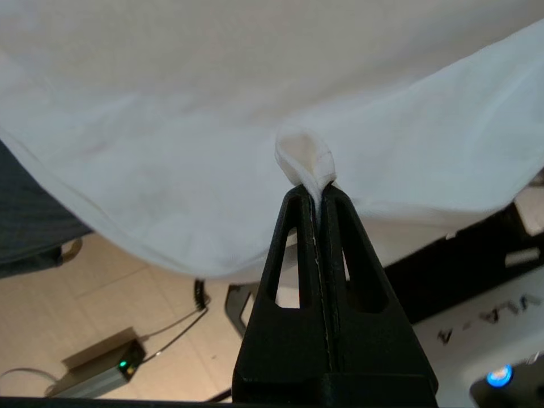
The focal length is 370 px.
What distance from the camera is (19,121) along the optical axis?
18.8 centimetres

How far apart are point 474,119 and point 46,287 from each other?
3.458ft

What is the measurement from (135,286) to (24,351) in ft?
1.164

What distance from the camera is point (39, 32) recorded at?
0.176m

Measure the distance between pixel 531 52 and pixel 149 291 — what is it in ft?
3.215

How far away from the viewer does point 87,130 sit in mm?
190

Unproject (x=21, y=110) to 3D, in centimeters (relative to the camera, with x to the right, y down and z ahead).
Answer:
(-12.5, -4.7, 18.7)

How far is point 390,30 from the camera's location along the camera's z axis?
17.7cm

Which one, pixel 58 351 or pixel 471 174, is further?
pixel 58 351

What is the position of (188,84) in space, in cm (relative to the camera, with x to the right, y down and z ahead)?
(-4.1, -5.9, 18.4)

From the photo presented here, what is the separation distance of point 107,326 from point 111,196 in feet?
3.054

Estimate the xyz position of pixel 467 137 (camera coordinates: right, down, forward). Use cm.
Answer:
(9.1, -3.1, 16.7)

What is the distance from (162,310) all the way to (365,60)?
95.8 centimetres

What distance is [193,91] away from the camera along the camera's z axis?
186 millimetres

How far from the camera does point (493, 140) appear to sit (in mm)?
167

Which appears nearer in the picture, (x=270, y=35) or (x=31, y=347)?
(x=270, y=35)

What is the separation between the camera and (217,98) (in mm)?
188

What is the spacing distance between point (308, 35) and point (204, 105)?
62 millimetres

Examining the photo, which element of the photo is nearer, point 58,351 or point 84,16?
point 84,16

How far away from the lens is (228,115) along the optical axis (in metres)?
0.192

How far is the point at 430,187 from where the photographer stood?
0.163 m
